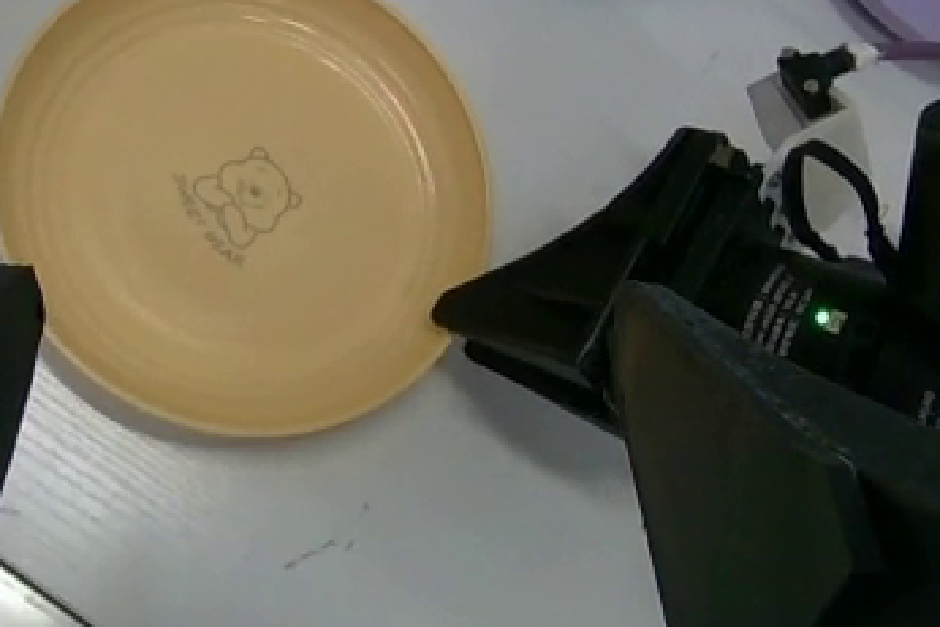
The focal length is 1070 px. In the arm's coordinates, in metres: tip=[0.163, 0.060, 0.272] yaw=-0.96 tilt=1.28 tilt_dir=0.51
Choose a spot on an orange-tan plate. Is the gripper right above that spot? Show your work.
Orange-tan plate: at (237, 169)
Going straight down, the gripper lands at: (111, 483)
Error right in the image ~ 0.038 m
Error up in the image ~ 0.124 m
Image right, in the arm's axes = (cos(yaw), sin(yaw)) = (cos(-0.96), sin(-0.96)) = (0.574, -0.819)
Image up, in the arm's axes = (-sin(yaw), cos(yaw)) = (0.819, 0.574)
Move = error right * image right + error up * image up = 0.038 * (0.574, -0.819) + 0.124 * (0.819, 0.574) = (0.123, 0.040) m
Target = tip + move = (0.163, 0.060) + (0.123, 0.040) = (0.286, 0.100) m
Distance to move = sqrt(0.123**2 + 0.040**2) = 0.129 m
Lined up (within 0.02 m)? 0.129 >= 0.02, so no
